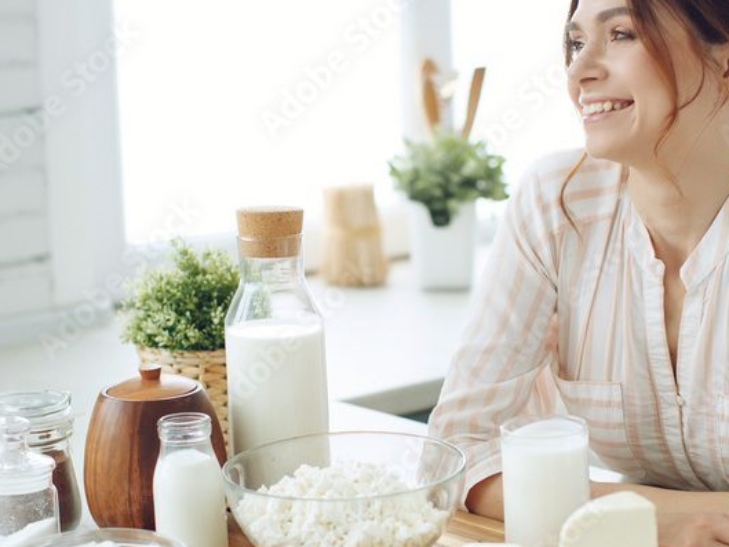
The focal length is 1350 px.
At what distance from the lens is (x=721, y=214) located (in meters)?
1.47

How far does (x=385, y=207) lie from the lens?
291 centimetres

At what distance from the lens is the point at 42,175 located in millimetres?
2265

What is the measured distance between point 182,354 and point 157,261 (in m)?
0.99

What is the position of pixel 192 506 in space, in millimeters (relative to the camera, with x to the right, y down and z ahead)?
(-160, 216, 1250)

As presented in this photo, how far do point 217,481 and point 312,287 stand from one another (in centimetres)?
143

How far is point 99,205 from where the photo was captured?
2484 millimetres

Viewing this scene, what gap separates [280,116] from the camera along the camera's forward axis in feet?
8.80

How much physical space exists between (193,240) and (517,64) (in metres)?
0.91

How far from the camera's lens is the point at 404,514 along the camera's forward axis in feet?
3.88

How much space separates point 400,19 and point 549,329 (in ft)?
4.70

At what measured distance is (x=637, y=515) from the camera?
3.42 ft

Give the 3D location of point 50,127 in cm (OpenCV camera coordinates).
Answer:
(-52, -24, 227)

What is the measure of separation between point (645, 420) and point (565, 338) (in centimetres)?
13

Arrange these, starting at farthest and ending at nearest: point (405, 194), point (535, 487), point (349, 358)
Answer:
point (405, 194) → point (349, 358) → point (535, 487)

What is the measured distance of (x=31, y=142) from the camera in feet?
7.38

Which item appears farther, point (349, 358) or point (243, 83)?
point (243, 83)

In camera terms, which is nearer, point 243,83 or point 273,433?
point 273,433

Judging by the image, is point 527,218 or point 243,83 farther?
point 243,83

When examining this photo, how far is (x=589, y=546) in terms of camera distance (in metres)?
1.05

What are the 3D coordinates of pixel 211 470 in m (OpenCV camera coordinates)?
(-0.14, 0.18, 1.26)

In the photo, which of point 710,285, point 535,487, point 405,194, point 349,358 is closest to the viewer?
point 535,487

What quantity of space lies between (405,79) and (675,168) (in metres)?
1.47
